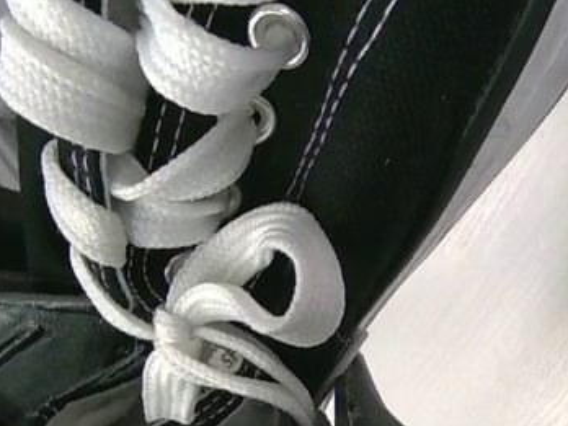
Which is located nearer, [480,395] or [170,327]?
[170,327]

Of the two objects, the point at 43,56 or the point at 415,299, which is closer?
the point at 43,56

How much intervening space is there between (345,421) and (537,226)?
0.844 feet

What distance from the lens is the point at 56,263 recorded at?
0.522 ft

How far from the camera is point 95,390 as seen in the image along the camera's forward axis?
158mm

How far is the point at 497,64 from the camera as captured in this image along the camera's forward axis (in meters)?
0.086

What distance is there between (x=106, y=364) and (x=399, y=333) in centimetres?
24.6

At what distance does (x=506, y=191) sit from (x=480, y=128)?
25.8 centimetres

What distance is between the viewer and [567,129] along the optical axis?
313 mm

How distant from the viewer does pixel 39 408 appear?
0.167 m

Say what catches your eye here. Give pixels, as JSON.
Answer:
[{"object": "lace bow", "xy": [315, 278]}]

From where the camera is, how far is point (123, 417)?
14.8 cm

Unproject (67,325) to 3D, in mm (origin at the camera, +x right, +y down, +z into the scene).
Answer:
(-53, 28, 159)

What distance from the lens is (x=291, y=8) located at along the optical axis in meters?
0.090

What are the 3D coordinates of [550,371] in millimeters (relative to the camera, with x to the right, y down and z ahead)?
(137, 81, 313)

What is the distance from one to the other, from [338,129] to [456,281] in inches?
10.80

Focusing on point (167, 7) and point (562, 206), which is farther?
point (562, 206)

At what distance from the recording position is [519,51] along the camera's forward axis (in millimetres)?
85
